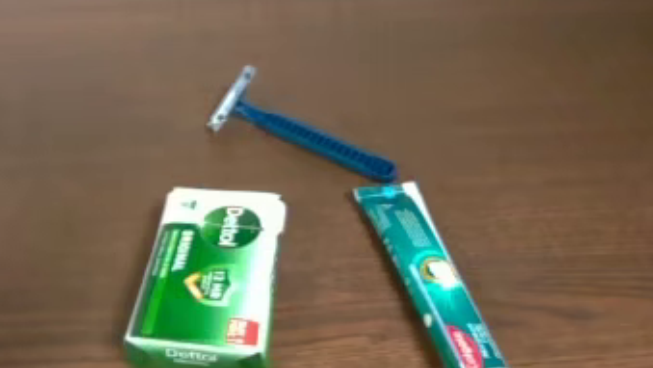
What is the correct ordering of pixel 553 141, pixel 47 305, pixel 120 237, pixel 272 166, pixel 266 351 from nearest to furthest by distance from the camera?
1. pixel 266 351
2. pixel 47 305
3. pixel 120 237
4. pixel 272 166
5. pixel 553 141

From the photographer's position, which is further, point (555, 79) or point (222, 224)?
point (555, 79)

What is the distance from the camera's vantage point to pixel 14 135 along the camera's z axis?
1.198 ft

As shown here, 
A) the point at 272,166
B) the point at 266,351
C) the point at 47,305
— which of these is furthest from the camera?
the point at 272,166

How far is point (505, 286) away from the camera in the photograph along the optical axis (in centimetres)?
30.4

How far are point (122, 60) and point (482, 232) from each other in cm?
26.4

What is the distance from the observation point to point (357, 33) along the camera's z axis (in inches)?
18.36

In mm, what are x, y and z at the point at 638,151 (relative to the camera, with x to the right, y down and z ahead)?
(185, -19, 385)

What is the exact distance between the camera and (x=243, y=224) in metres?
0.285

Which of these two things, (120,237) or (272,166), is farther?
(272,166)

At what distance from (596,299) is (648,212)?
75mm

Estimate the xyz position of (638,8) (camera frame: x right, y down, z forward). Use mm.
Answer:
(243, -136, 515)

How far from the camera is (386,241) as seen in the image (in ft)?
1.002

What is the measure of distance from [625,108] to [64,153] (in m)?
0.349

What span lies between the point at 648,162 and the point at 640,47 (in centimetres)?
13.4

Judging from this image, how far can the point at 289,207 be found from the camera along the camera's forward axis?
335mm

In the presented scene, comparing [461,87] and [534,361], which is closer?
[534,361]

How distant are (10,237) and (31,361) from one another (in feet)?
0.255

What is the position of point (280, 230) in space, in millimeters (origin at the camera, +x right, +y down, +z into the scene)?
(-22, 22, 292)

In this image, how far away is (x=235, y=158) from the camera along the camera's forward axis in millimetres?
360

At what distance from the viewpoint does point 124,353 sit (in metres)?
0.263

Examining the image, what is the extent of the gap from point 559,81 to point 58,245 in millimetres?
332

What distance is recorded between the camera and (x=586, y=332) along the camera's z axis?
28.6 cm
